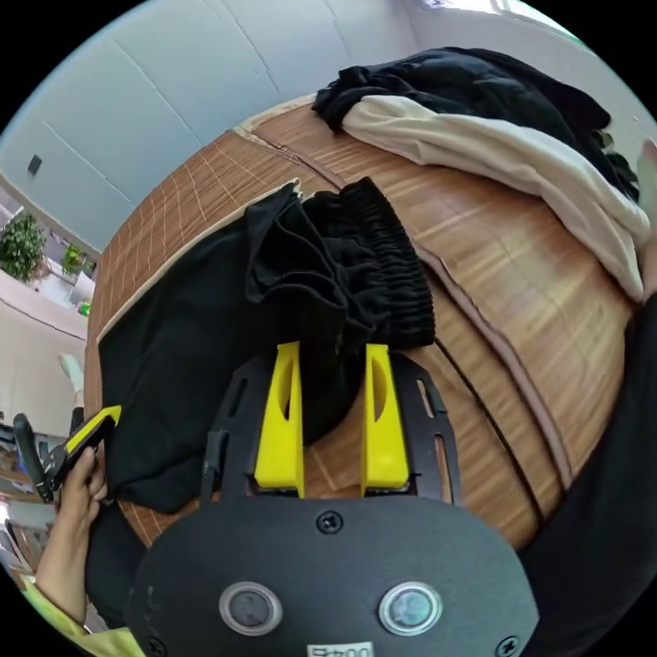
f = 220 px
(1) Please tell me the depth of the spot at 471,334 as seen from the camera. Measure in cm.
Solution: 17.4 cm
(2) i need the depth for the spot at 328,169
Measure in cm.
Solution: 32.5 cm
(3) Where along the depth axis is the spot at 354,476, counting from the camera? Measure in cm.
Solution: 15.7 cm
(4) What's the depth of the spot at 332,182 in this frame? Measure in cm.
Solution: 30.5 cm
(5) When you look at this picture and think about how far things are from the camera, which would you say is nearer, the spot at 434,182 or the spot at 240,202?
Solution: The spot at 434,182
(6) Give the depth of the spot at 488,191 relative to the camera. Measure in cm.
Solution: 23.0 cm
